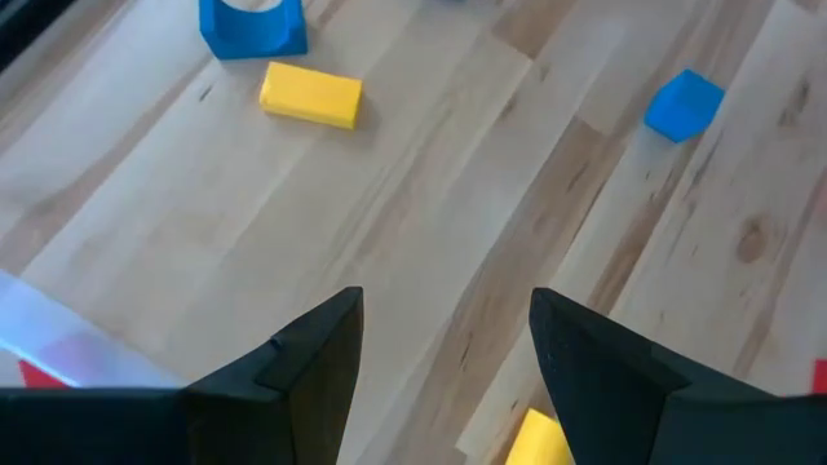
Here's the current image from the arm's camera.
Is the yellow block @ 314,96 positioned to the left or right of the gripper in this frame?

That's left.

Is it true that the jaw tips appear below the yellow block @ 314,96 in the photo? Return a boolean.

True.

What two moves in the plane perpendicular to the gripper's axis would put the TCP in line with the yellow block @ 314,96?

The gripper should go 0.075 metres to the left and 0.049 metres up.

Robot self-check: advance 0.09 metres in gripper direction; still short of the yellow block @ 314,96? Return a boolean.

True

